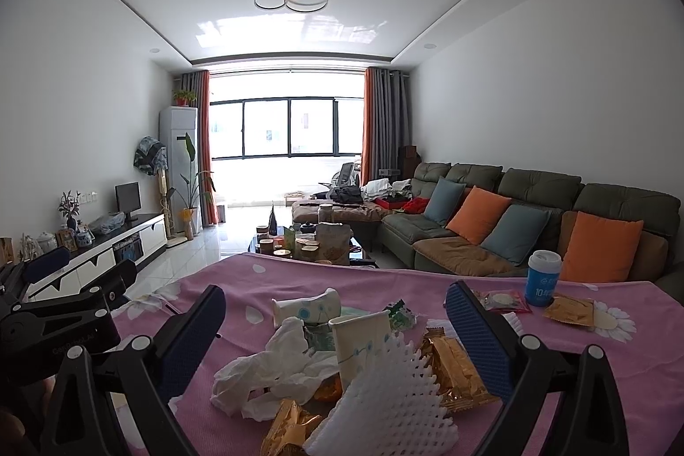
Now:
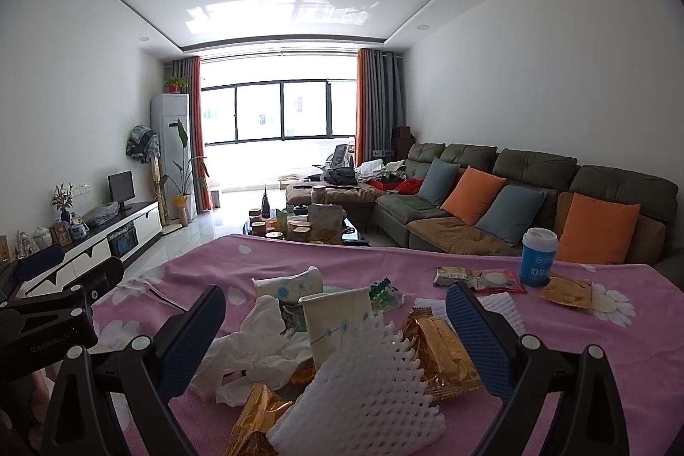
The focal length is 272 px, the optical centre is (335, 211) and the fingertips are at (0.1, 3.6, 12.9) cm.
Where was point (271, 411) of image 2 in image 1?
[302, 425]
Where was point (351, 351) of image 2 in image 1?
[377, 369]
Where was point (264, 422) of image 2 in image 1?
[296, 435]
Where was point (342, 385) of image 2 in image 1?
[370, 400]
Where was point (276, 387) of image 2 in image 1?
[302, 403]
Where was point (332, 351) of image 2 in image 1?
[359, 369]
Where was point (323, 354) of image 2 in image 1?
[351, 372]
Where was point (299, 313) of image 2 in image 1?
[318, 333]
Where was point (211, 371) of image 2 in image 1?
[239, 388]
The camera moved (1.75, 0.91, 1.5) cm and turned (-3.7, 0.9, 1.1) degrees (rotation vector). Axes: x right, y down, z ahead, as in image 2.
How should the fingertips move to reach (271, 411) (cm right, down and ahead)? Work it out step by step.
Same point in image 1: (302, 425)
Lens distortion: too large to triangulate
Depth by eye ≈ 13.1 cm
Right of the camera ≈ -3.9 cm
Down from the camera ≈ 12.4 cm
Offset = (right, down, depth) − fingertips = (-3.9, 12.4, 13.1) − (0.1, 3.6, 12.9) = (-4.0, 8.8, 0.2) cm
Between the fingers? no
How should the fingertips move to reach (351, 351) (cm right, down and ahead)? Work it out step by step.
Same point in image 1: (377, 369)
Lens distortion: too large to triangulate
Depth by eye ≈ 14.9 cm
Right of the camera ≈ 1.0 cm
Down from the camera ≈ 8.5 cm
Offset = (right, down, depth) − fingertips = (1.0, 8.5, 14.9) − (0.1, 3.6, 12.9) = (0.9, 4.9, 2.0) cm
Between the fingers? no
